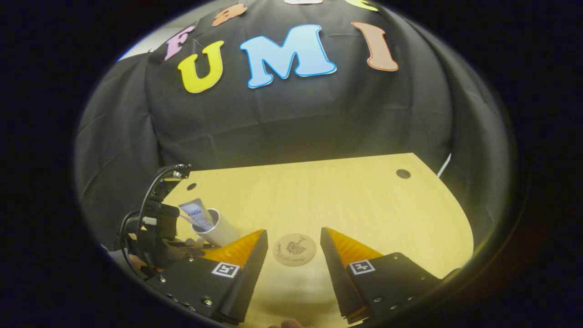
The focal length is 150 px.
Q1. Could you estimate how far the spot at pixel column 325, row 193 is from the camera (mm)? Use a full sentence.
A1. From where the picture was taken, the spot at pixel column 325, row 193 is about 413 mm away.

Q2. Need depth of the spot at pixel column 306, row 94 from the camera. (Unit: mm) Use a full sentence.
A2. The camera is separated from the spot at pixel column 306, row 94 by 488 mm.

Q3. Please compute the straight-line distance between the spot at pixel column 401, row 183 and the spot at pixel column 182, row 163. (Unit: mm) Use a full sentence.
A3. The spot at pixel column 401, row 183 and the spot at pixel column 182, row 163 are 1135 mm apart.

